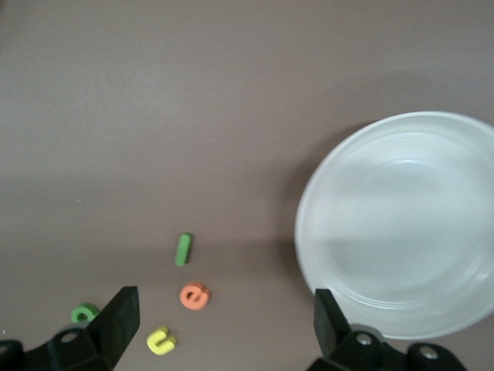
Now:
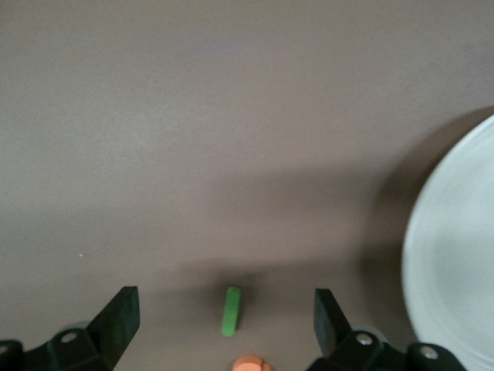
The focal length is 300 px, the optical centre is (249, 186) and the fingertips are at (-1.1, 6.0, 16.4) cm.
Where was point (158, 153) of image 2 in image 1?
[138, 132]
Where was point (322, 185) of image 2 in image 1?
[252, 168]
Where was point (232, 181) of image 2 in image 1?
[191, 158]
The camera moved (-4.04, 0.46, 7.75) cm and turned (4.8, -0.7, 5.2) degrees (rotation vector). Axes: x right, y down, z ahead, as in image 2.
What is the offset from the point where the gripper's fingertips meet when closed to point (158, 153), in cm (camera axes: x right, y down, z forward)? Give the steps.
Match in image 1: (138, 132)
Lens distortion: small
Without the rotation = (138, 132) rotated by (-4.8, 0.7, -5.2) degrees = (140, 168)
Disparity in x = 140 − 158 = -18 px
Pixels from centre = 140 − 249 = -109 px
Depth = (focal length × move right − pixels from centre × move ahead) / disparity = (300 × (-4.04) − (-109) × 7.75) / (-18) = (-1212 − (-844.75)) / (-18) = -367.25 / (-18) = 20.4 cm
Right of the camera = (x − centre x) × depth / focal length = (158 − 249) × 20.4 / 300 = -6.2 cm
Down from the camera = (y − centre y) × depth / focal length = (153 − 186) × 20.4 / 300 = -2.2 cm
Offset = (right, down, depth) − fingertips = (-6.2, -2.2, 20.4) − (-1.1, 6.0, 16.4) = (-5.1, -8.2, 4.0) cm
If I closed now, would that point be between the fingertips? no
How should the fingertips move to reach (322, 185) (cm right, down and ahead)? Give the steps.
Match in image 1: (252, 168)
Lens distortion: small
Without the rotation = (252, 168) rotated by (-4.8, 0.7, -5.2) degrees = (255, 193)
Disparity in x = 255 − 322 = -67 px
Pixels from centre = 255 − 249 = 6 px
Depth = (focal length × move right − pixels from centre × move ahead) / disparity = (300 × (-4.04) − 6 × 7.75) / (-67) = (-1212 − 46.5) / (-67) = -1258.5 / (-67) = 18.8 cm
Right of the camera = (x − centre x) × depth / focal length = (322 − 249) × 18.8 / 300 = 4.6 cm
Down from the camera = (y − centre y) × depth / focal length = (185 − 186) × 18.8 / 300 = -0.1 cm
Offset = (right, down, depth) − fingertips = (4.6, -0.1, 18.8) − (-1.1, 6.0, 16.4) = (5.7, -6.1, 2.4) cm
If I closed now, would that point be between the fingertips? no
